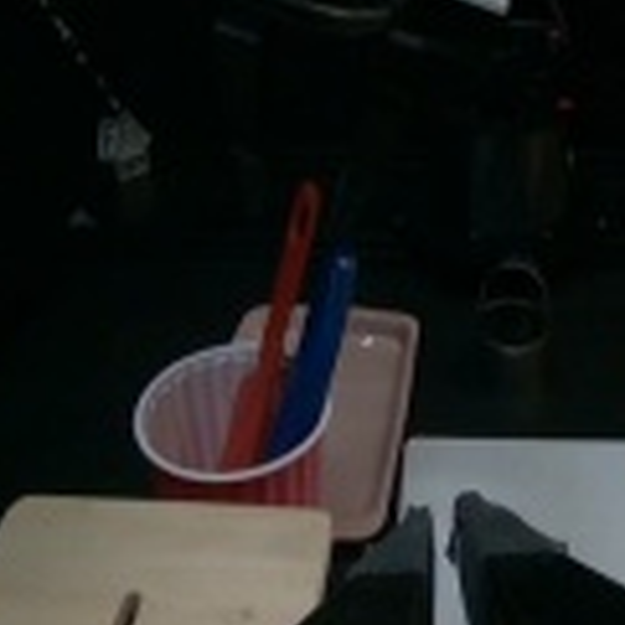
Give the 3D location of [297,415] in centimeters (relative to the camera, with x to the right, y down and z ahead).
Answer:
(-0.7, 4.1, 42.0)

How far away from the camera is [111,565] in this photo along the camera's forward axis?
12.82 inches

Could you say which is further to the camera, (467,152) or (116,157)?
(116,157)

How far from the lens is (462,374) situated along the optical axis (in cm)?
57.5

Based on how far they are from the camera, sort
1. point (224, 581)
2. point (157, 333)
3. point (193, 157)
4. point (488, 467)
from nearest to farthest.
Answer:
point (224, 581)
point (488, 467)
point (157, 333)
point (193, 157)

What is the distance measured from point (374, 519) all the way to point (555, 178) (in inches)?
12.17

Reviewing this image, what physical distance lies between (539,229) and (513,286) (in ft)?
0.186

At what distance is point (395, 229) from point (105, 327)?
0.253 metres

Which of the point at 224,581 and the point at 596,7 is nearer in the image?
the point at 224,581

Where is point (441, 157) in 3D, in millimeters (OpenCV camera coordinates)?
(110, -98, 679)

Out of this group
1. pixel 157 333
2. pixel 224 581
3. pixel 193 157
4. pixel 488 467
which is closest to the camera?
pixel 224 581

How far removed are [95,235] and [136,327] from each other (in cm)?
13.8

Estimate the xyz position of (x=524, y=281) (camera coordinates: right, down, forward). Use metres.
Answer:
(0.168, -0.019, 0.622)

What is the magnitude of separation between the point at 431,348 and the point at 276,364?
0.631ft

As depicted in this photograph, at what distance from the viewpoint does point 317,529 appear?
325 millimetres

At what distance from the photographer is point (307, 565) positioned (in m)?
0.312

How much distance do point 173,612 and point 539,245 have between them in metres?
0.442

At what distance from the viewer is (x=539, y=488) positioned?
0.477 metres

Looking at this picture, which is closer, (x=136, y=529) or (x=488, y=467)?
(x=136, y=529)

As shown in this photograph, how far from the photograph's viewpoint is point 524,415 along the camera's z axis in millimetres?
534

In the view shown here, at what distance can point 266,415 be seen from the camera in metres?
0.438

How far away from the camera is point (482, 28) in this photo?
33.3 cm

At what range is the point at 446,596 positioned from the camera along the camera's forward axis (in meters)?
0.423
